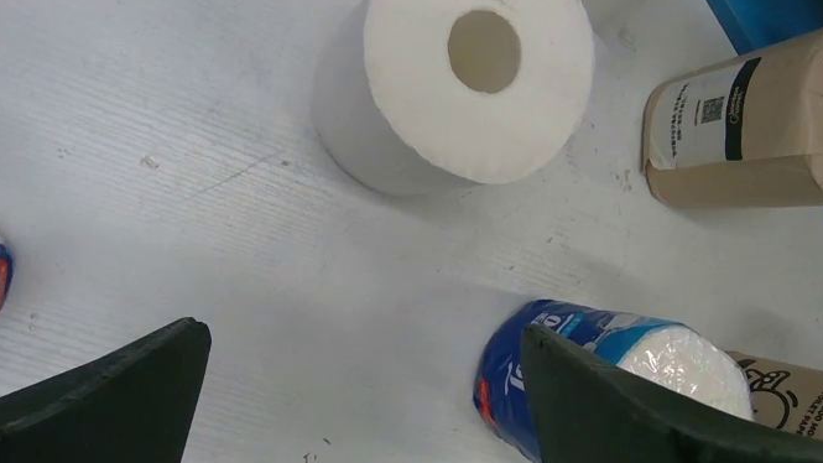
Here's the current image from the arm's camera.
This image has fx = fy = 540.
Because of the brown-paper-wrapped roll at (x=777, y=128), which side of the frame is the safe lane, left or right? left
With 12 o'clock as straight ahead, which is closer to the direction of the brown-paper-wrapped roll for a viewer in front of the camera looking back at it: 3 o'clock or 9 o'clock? 9 o'clock
